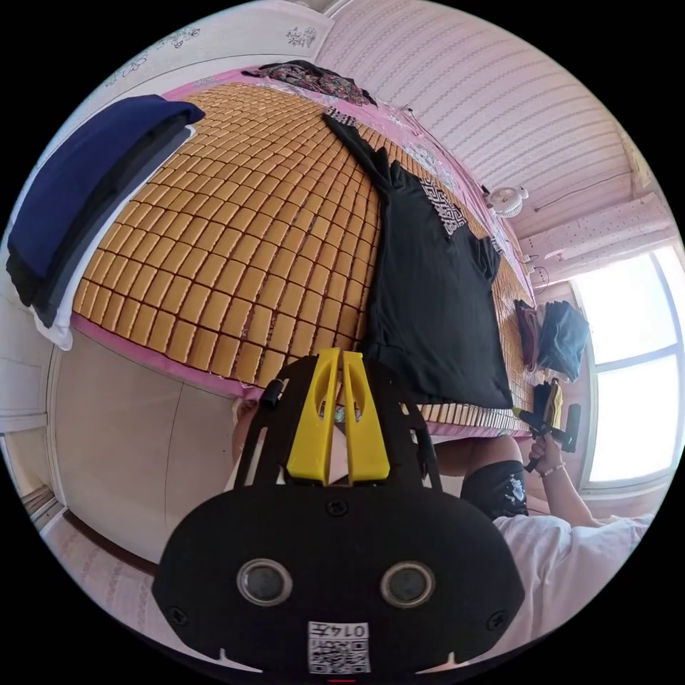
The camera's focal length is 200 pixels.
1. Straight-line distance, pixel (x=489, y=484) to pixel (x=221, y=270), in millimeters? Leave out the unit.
675
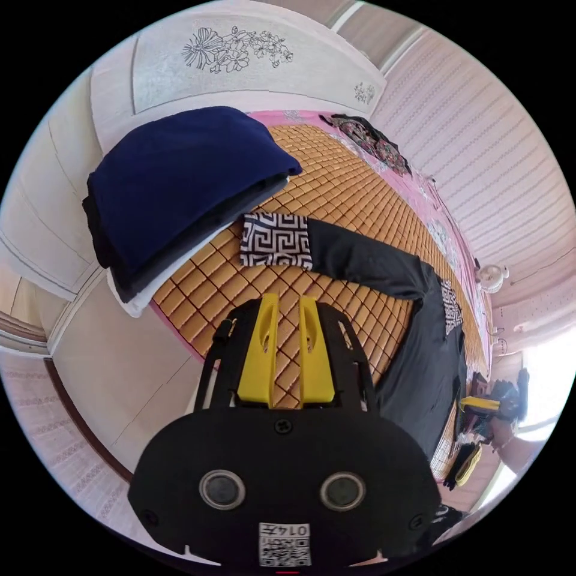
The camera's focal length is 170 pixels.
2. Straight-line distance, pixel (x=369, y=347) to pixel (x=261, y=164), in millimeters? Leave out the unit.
332
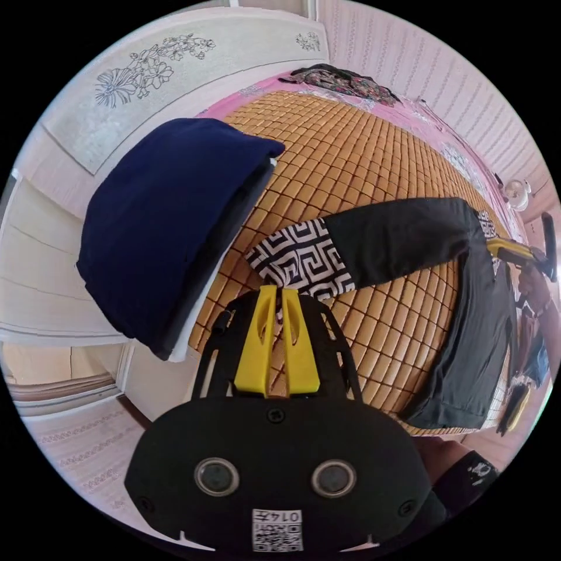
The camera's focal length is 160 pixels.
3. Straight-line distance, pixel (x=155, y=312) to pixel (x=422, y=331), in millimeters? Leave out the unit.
358
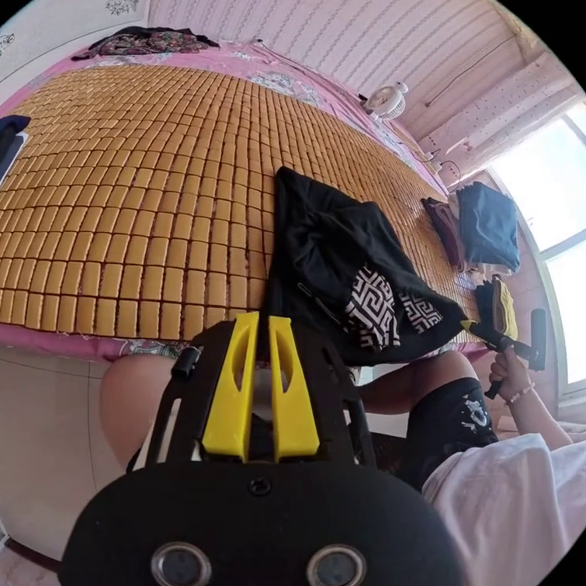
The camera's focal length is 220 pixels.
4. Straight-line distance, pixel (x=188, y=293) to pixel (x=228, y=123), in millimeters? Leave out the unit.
378
